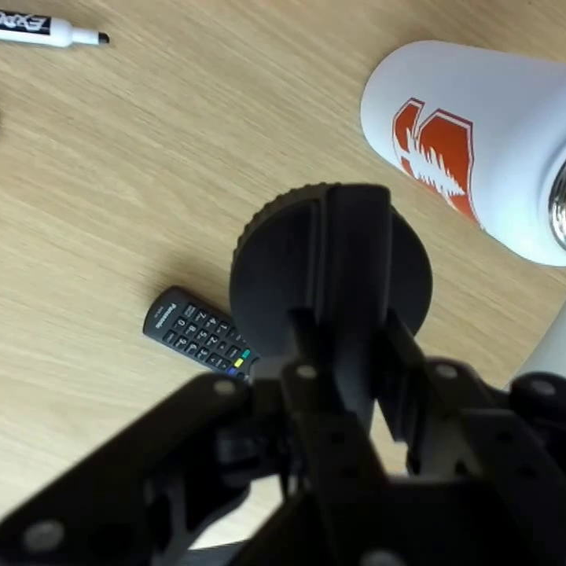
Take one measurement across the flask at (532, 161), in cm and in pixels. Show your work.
Real span ≈ 9.1 cm
Opposite edges: (517, 254), (550, 62)
Apparent span = sqrt((550 - 517)^2 + (254 - 62)^2) = 195 px
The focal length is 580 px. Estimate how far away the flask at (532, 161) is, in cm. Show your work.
Distance from the camera = focal length * real span / apparent span = 580 * 9.1 / 195 = 27.1 cm
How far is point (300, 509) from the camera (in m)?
0.089
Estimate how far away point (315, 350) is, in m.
0.140
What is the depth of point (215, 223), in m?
0.457
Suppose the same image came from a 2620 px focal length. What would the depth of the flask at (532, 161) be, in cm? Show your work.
Distance from the camera = focal length * real span / apparent span = 2620 * 9.1 / 195 = 122.3 cm
